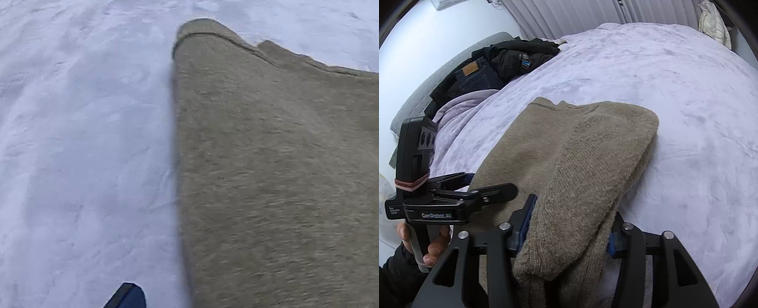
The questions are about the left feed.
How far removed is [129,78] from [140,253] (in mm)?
125

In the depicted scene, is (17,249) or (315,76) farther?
(315,76)

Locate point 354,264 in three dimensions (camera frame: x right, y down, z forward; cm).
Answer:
(5.7, 3.8, 9.2)

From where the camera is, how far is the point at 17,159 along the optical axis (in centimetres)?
16.6

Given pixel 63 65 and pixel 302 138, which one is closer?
pixel 302 138

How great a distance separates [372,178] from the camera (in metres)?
0.119

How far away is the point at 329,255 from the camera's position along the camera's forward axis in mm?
94

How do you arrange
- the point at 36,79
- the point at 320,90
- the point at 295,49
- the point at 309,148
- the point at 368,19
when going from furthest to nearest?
the point at 368,19 > the point at 295,49 > the point at 36,79 > the point at 320,90 > the point at 309,148

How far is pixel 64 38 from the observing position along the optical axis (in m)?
0.242

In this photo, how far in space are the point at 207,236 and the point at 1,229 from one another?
111 mm

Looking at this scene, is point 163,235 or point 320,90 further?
point 320,90

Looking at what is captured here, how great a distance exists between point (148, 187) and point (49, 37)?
7.32 inches

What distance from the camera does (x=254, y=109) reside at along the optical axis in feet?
0.470

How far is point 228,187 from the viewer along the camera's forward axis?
0.396ft

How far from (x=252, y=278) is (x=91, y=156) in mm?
111

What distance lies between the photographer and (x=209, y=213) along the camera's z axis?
0.117 meters

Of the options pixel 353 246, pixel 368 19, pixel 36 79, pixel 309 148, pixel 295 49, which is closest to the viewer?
pixel 353 246

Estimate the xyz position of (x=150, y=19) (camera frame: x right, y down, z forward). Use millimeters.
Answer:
(-40, -121, 262)

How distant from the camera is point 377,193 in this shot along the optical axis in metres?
0.113

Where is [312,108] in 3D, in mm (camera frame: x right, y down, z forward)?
(66, -27, 160)

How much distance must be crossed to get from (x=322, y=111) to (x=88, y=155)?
0.432ft

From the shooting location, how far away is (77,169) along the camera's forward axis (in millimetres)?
162

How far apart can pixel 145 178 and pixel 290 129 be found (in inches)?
2.98
